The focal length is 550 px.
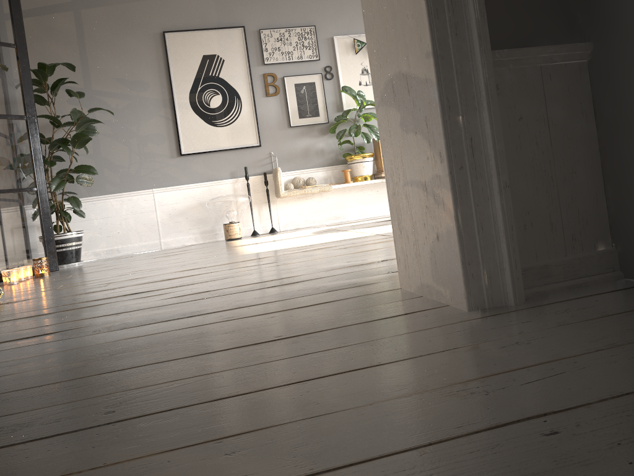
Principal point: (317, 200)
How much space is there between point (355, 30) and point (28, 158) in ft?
11.3

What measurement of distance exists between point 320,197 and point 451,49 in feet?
14.8

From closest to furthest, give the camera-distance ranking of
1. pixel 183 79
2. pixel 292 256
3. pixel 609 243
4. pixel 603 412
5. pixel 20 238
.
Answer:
pixel 603 412 < pixel 609 243 < pixel 292 256 < pixel 20 238 < pixel 183 79

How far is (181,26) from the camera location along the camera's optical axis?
546 cm

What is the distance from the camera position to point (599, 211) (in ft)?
4.54

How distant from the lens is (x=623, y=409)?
674 millimetres

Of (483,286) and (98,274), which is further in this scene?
(98,274)

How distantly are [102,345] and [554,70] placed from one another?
1.35 meters

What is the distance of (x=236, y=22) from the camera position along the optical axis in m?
5.59

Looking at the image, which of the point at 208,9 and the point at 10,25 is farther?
the point at 208,9

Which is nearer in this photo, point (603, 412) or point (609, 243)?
point (603, 412)

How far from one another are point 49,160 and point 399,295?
4.29 metres

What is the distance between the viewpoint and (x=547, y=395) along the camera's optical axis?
74 centimetres

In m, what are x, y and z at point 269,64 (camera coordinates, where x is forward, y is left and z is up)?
(5.62, 0.49, 1.40)

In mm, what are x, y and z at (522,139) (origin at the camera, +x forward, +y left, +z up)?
(1339, -502, 148)

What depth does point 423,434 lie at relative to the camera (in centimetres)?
68

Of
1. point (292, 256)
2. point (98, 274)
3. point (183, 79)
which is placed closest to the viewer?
point (292, 256)

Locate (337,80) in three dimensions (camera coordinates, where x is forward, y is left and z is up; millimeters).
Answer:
(5808, -220, 1267)

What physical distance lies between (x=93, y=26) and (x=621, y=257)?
5.21 meters

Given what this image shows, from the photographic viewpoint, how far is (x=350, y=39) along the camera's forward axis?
19.1ft

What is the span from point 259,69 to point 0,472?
17.0ft

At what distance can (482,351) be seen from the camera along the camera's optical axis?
0.97 meters

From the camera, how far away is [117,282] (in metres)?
2.94
